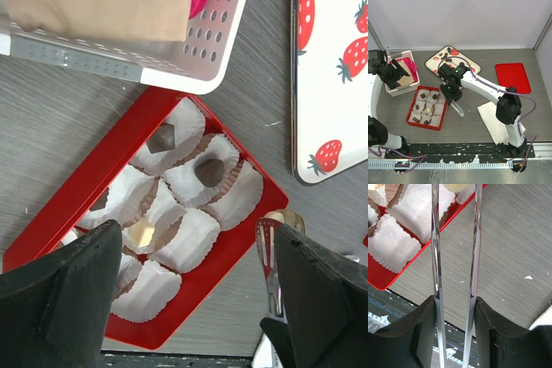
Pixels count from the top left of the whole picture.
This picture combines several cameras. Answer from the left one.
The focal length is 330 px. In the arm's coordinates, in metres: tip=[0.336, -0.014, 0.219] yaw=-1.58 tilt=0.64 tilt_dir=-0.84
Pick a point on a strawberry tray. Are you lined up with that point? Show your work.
Strawberry tray: at (345, 100)
Where the gripper would land if lowered straight down: (95, 120)
Offset right in the picture ≈ 0.326 m
Offset up in the picture ≈ -0.012 m, after correcting for the viewing angle (in raw pixels, the point is above the landing spot)
Picture right, in the arm's axes = (cos(yaw), sin(yaw)) = (cos(-1.58), sin(-1.58)) = (-0.009, -1.000)
Picture up, in the arm's axes = (-sin(yaw), cos(yaw)) = (1.000, -0.009)
Move = offset right × picture right + offset up × picture up = 0.326 × (-0.009, -1.000) + (-0.012) × (1.000, -0.009) = (-0.015, -0.326) m
Goal = tip + move = (0.336, -0.014) + (-0.015, -0.326) = (0.321, -0.340) m
Length of the move = √((-0.015)² + (-0.326)²) = 0.326 m
Lined up (within 0.02 m)? 0.326 ≥ 0.02, so no
